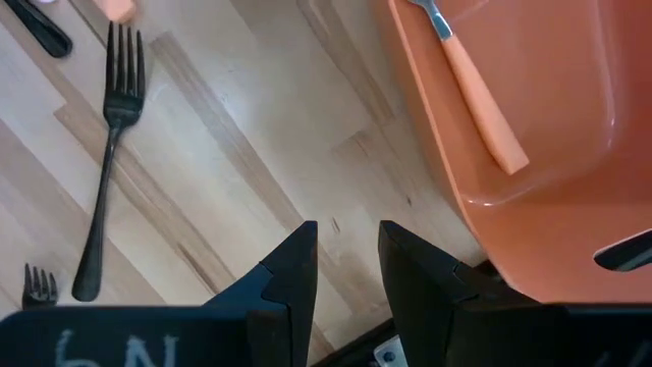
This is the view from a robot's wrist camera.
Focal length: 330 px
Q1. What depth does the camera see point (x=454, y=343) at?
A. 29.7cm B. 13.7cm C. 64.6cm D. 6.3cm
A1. D

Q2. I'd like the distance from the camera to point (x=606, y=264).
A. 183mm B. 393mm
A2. A

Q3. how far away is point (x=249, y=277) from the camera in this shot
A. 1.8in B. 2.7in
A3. B

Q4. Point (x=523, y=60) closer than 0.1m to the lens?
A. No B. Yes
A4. A

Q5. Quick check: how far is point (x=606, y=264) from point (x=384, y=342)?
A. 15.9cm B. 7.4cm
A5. A

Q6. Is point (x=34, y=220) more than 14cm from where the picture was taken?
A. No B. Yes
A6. B

